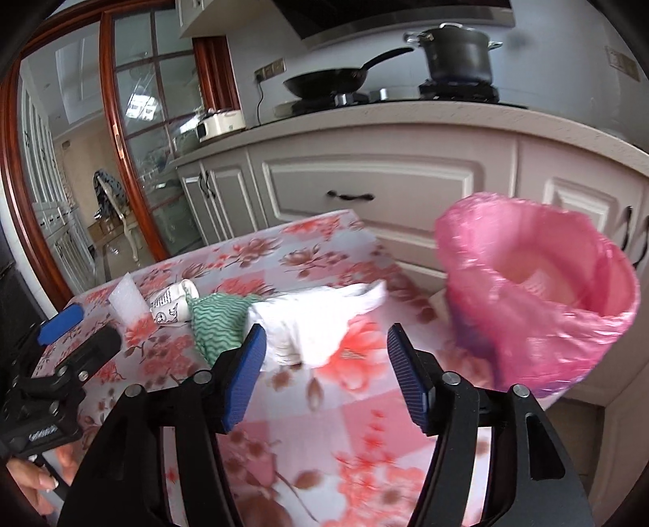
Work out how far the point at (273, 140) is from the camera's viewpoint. 621 mm
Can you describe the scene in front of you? I'm looking at a kitchen with pale cabinets, a curved countertop and cookware on the stove. In front of me is a table covered with a pink floral cloth, holding some cloths, a printed cylindrical item and a pink-lined container. Black gripper jaws with blue tips reach in from the bottom, and a wood-framed glass door stands at the back left.
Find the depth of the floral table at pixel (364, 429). 151 mm
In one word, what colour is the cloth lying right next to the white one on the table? Green
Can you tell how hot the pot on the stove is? No, I can't tell the pot's temperature from this photo.
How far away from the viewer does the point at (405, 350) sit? 95 mm
